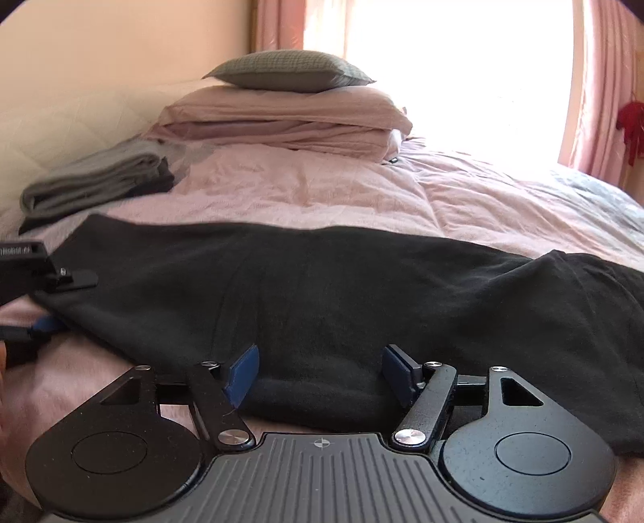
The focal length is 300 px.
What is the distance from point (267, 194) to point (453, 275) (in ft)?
1.09

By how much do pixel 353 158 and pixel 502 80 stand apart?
2.32 metres

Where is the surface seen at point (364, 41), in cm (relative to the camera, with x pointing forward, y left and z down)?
(133.4, -23.6, -137.9)

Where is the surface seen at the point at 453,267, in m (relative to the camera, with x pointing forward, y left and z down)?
(0.213, -0.098, -0.010)

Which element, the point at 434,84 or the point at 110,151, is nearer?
the point at 110,151

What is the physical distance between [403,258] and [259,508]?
0.20 metres

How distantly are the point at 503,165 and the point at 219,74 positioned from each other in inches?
36.14

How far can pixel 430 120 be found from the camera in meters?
1.75

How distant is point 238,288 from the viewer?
0.19m

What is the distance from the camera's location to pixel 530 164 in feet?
2.95

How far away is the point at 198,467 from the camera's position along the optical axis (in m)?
0.05

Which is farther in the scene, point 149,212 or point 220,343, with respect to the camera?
point 149,212

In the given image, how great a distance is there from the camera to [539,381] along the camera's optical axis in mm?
132

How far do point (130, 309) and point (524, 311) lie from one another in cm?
27.2

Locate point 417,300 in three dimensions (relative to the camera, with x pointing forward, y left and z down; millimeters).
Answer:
(184, -59, 13)

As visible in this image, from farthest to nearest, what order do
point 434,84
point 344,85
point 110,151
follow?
point 434,84
point 344,85
point 110,151

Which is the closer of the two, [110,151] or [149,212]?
[149,212]

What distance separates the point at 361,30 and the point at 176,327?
188.0 cm

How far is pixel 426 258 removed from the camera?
21.8 cm

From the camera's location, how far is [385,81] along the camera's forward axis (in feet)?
4.76

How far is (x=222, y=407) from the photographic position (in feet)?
0.23

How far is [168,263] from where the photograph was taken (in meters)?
0.22

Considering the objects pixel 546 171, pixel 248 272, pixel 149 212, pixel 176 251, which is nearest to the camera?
pixel 248 272
